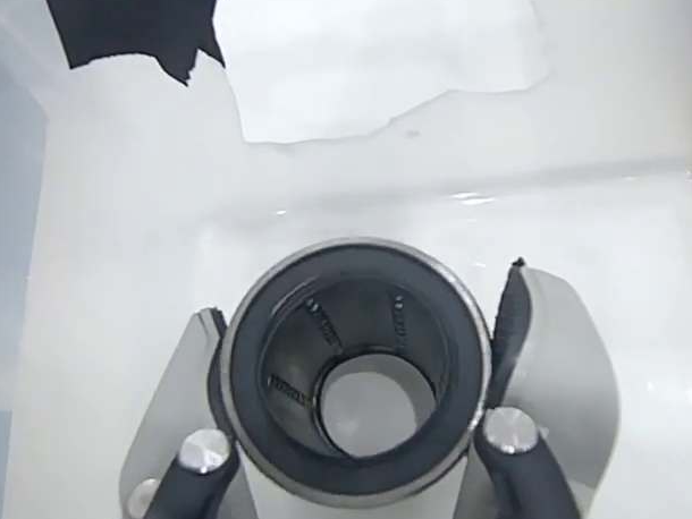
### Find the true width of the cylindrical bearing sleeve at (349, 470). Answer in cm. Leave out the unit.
5.1

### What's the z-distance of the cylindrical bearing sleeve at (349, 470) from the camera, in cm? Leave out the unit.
9.9

